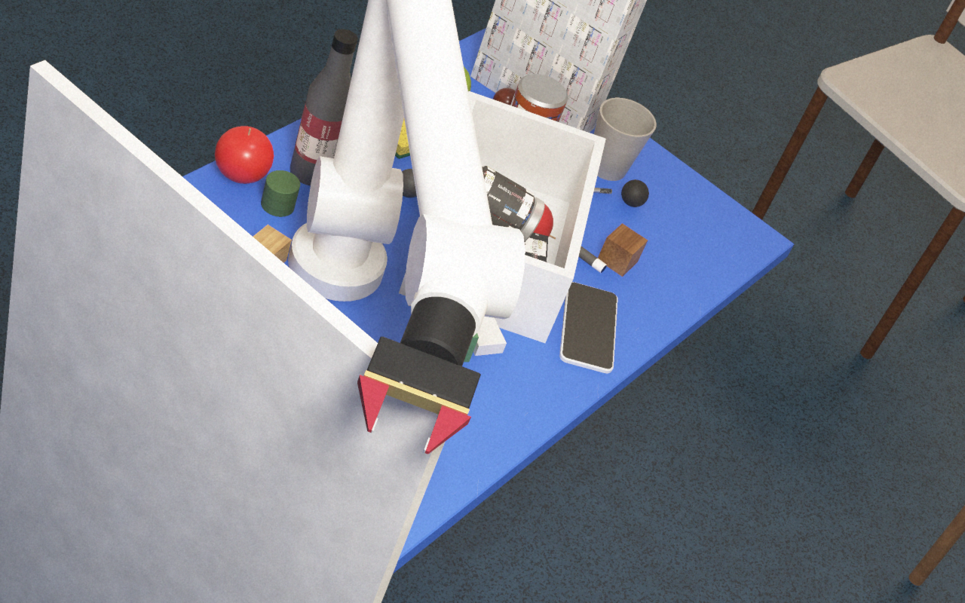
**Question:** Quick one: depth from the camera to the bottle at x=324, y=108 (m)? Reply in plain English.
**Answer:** Roughly 2.05 meters.

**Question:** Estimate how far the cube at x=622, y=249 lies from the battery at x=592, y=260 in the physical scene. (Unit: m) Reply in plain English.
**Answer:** Approximately 0.04 meters.

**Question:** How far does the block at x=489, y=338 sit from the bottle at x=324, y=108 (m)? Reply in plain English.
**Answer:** roughly 0.37 meters

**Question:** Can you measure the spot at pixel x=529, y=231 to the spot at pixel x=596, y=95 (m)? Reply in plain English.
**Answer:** Somewhere around 0.37 meters.

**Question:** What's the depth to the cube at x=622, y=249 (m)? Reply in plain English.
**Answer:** Approximately 2.15 meters.

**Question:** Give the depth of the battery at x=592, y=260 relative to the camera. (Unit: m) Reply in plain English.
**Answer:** Its depth is about 2.17 meters.

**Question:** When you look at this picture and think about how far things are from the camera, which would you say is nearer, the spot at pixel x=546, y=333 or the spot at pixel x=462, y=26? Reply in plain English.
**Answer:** The spot at pixel x=546, y=333 sits closer.

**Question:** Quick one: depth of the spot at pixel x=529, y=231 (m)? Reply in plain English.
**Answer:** 2.02 meters from the camera.

